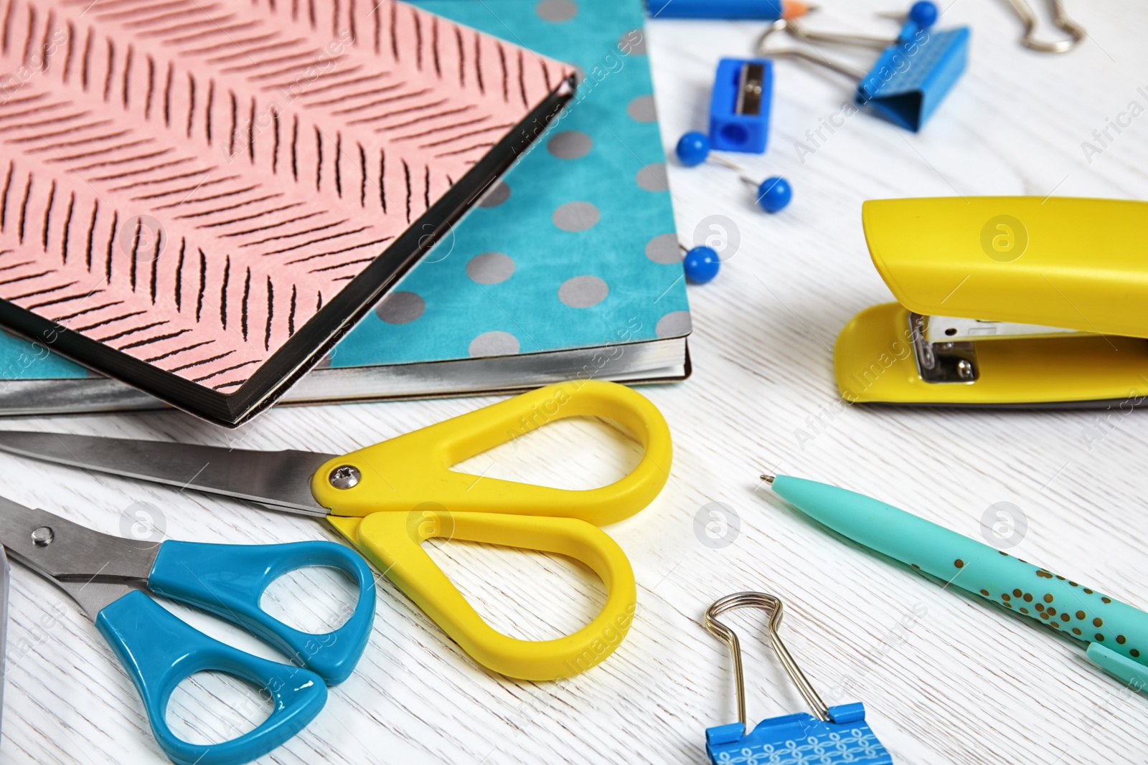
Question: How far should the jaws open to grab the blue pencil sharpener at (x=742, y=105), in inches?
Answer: About 0.6 in, judging by the image.

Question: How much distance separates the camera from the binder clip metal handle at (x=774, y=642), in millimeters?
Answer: 273 mm from the camera.

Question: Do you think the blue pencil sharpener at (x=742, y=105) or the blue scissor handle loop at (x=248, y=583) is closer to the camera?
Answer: I'd say the blue scissor handle loop.

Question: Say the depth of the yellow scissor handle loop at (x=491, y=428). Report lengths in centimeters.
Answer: Close to 29.7 cm.

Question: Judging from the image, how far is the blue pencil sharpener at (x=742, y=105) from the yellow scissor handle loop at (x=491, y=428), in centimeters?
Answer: Close to 12.7 cm.

